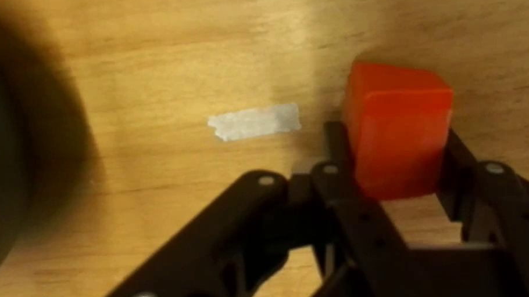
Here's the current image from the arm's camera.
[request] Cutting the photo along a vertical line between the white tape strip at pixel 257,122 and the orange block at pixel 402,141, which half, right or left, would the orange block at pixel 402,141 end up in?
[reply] right
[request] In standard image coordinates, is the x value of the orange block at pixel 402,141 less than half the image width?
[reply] no
